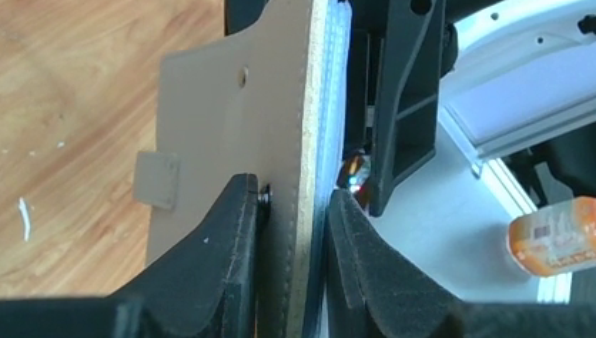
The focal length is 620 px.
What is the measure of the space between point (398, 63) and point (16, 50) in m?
0.416

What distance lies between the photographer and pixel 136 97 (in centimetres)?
58.7

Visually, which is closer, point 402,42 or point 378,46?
point 402,42

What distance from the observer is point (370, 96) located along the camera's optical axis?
0.250 metres

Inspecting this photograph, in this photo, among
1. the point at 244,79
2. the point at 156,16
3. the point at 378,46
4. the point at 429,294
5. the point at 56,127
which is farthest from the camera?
the point at 156,16

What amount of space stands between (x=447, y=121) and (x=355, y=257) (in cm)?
92.6

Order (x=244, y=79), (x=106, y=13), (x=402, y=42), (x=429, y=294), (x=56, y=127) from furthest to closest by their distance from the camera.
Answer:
(x=106, y=13) → (x=56, y=127) → (x=402, y=42) → (x=244, y=79) → (x=429, y=294)

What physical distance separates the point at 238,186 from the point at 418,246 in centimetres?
72.1

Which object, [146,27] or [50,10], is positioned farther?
[146,27]

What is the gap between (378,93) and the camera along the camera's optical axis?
0.207 m

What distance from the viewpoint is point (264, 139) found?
13.9 cm

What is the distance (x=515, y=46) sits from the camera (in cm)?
53.1

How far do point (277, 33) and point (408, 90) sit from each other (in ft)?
0.367

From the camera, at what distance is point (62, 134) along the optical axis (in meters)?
0.522

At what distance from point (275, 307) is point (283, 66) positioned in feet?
0.172

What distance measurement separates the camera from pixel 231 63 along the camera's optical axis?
175 millimetres

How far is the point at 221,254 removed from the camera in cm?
9.6

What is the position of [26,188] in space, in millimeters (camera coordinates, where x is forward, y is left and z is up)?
(487, 214, -15)

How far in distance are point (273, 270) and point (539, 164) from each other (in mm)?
2718

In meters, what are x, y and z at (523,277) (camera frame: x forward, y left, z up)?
(0.990, -0.358, -0.170)

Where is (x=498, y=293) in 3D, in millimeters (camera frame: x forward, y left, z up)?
(921, -294, -181)

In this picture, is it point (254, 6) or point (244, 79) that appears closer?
point (244, 79)

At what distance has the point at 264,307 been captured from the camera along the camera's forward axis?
120 millimetres
